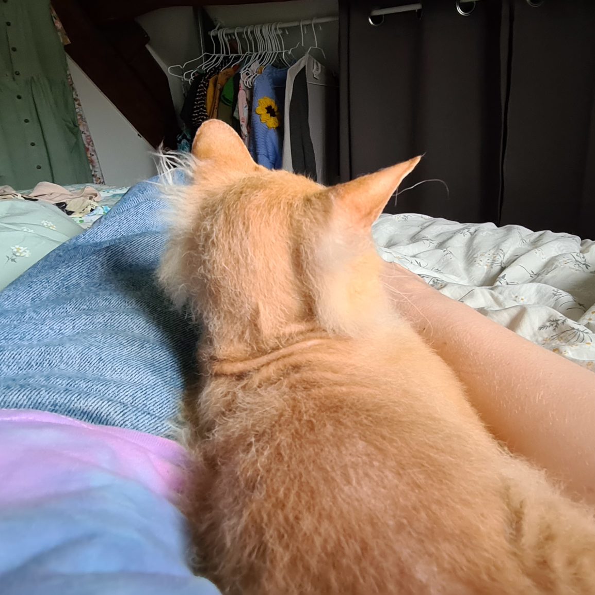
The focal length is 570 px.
spatial distance the clothing rail @ (x=275, y=24) to the point at (x=396, y=38): 0.62m
the point at (x=472, y=55)-to-clothing rail @ (x=275, y=24) depth gap: 0.42m
the point at (x=396, y=38) depth estimate: 2.15m
the point at (x=459, y=116) camera distance: 2.12m
